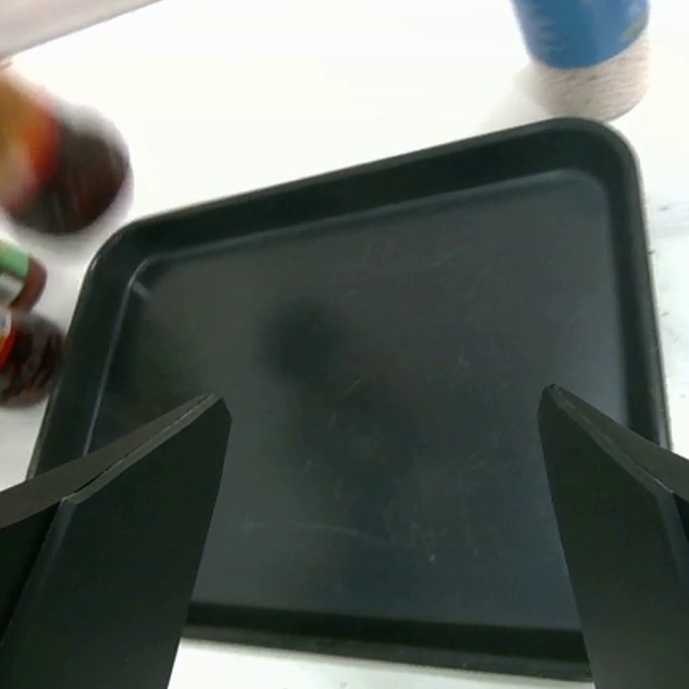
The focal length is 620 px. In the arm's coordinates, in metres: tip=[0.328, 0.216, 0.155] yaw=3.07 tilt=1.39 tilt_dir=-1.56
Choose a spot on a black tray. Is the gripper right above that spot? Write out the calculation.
Black tray: at (380, 313)
Spot straight below the gripper: (526, 512)
Gap right in the picture: about -0.065 m
Gap up in the picture: about 0.108 m
Picture right, in the arm's axes = (cos(yaw), sin(yaw)) = (cos(3.07), sin(3.07)) = (-0.997, 0.072)
Picture up, in the arm's axes = (-sin(yaw), cos(yaw)) = (-0.072, -0.997)
Move = gap right * picture right + gap up * picture up = -0.065 * (-0.997, 0.072) + 0.108 * (-0.072, -0.997) = (0.057, -0.112) m
Target = tip + move = (0.328, 0.216) + (0.057, -0.112) = (0.385, 0.104) m
Distance to move = sqrt(0.057^2 + (-0.112)^2) = 0.126 m
Lined up (within 0.02 m)? 0.126 >= 0.02, so no
